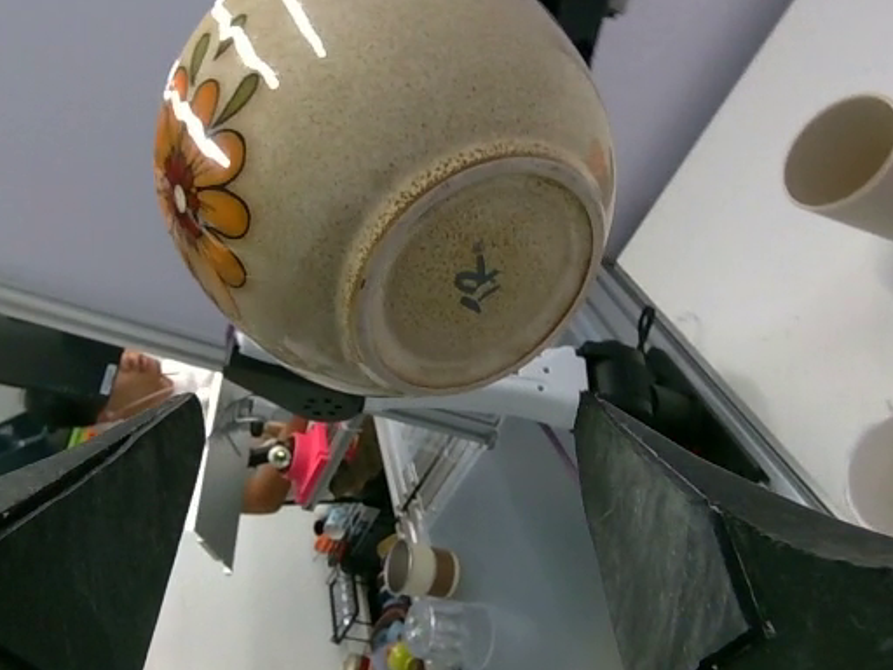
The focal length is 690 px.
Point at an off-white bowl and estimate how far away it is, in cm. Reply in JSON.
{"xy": [384, 163], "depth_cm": 12.4}
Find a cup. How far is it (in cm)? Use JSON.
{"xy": [860, 136], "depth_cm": 50.4}
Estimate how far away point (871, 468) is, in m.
0.417
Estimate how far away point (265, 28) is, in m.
0.134
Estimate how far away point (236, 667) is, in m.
2.615
